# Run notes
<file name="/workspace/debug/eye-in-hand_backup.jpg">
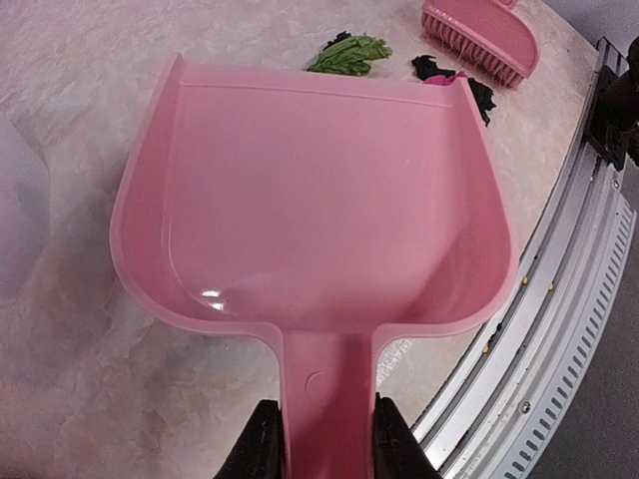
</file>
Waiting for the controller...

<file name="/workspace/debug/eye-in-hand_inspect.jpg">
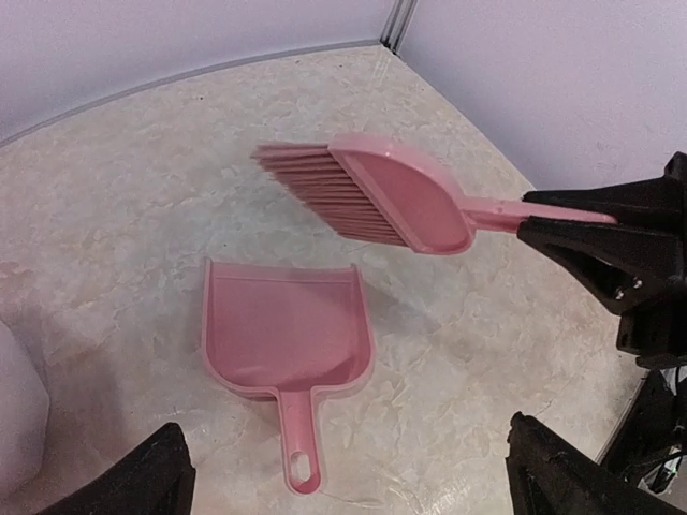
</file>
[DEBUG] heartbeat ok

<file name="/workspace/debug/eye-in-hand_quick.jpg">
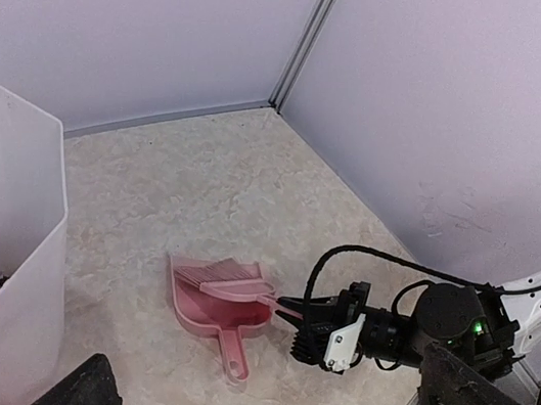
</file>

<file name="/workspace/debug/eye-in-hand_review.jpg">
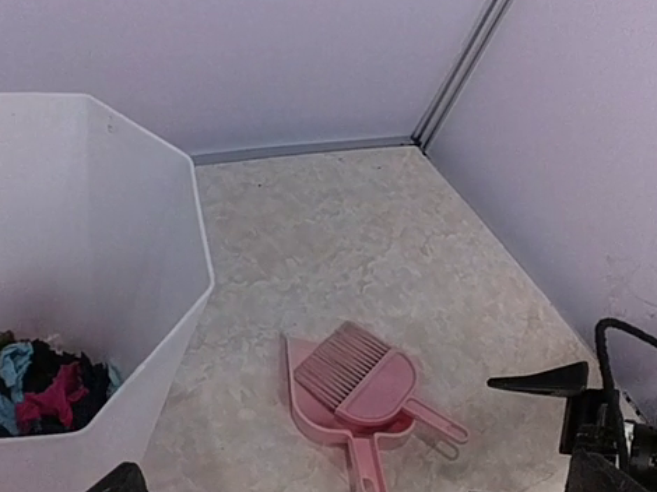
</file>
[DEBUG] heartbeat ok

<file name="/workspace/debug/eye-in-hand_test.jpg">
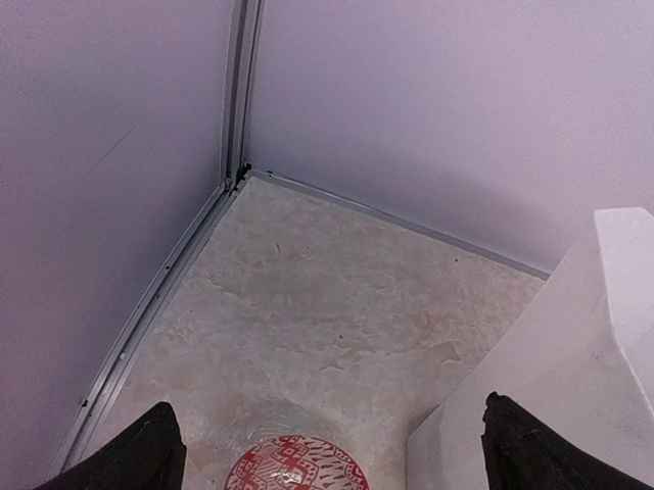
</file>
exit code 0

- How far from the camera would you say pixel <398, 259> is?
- Approximately 50.1 cm.
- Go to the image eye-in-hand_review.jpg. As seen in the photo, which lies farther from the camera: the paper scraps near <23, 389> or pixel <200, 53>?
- Pixel <200, 53>.
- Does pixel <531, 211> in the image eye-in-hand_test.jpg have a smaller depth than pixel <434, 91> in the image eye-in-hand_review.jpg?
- Yes.
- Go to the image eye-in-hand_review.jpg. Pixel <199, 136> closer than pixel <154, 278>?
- No.
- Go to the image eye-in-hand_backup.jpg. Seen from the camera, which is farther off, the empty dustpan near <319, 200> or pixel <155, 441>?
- Pixel <155, 441>.
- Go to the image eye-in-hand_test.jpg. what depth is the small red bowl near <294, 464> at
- Approximately 26.4 cm.
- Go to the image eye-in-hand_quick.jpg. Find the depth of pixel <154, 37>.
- Approximately 59.6 cm.
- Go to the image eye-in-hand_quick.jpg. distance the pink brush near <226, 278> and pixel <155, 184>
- Approximately 20.8 cm.
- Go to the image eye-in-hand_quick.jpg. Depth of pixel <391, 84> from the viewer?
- Approximately 74.4 cm.
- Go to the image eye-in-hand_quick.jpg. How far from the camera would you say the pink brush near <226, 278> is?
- Approximately 53.1 cm.
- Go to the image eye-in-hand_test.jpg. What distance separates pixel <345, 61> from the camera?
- Approximately 42.3 cm.
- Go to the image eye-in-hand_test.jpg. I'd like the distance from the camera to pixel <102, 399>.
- Approximately 30.3 cm.
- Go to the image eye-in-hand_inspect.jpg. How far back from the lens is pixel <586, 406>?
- Approximately 35.2 cm.
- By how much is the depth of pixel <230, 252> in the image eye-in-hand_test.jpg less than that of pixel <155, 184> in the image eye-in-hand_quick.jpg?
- 15.6 cm.
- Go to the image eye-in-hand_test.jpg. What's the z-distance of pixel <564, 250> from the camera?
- Approximately 53.5 cm.
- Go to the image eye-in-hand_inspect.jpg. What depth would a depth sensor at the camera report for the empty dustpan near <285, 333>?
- Approximately 32.4 cm.
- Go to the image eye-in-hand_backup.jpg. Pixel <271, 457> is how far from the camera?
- Approximately 6.3 cm.
